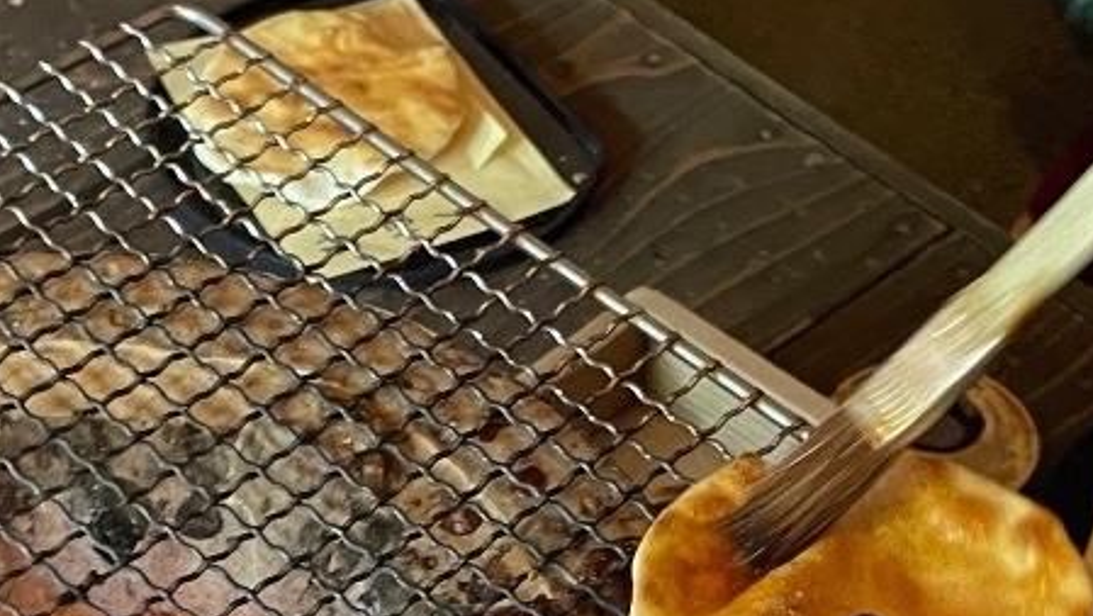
When the point at (957,115) and the point at (45,23) are compared by camera distance, the farther is the point at (957,115).
distance from the black tray located at (495,79) to the point at (957,115) is roughly 35.7 centimeters
The distance from the camera to the black tray located at (495,79) is 92.4 centimeters.
The distance between the lens and the point at (583,532) is 64.1 centimeters.
